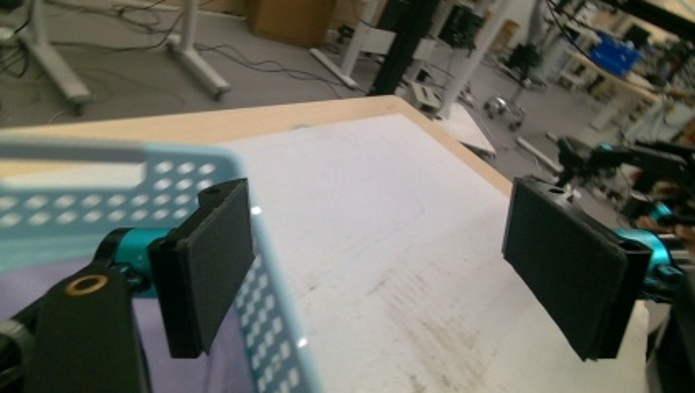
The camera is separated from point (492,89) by 3.562m.
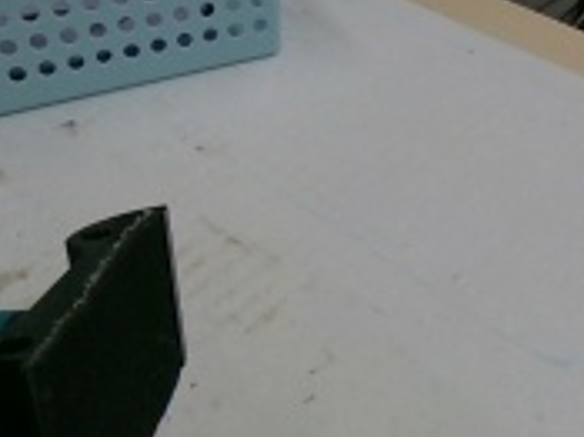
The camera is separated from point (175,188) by 0.366m.
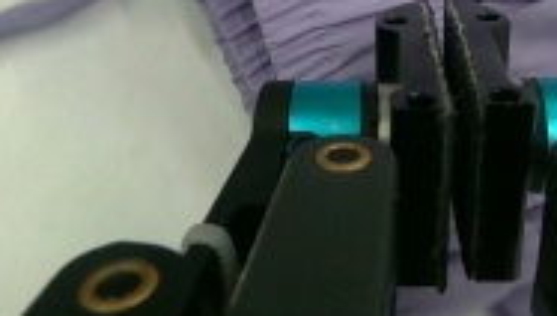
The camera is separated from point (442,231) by 0.088m.
